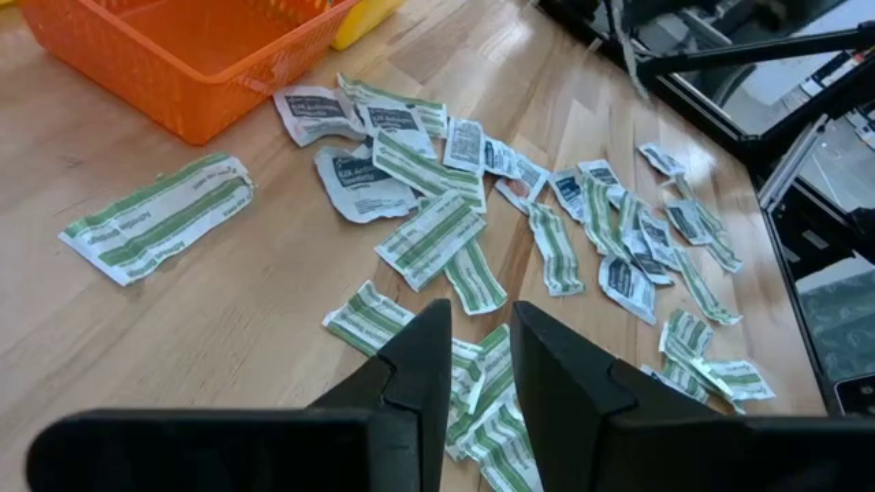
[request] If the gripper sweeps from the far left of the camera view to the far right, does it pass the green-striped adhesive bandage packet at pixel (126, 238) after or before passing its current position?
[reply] before
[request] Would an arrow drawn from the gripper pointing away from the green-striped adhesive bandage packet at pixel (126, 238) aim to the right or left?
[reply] right
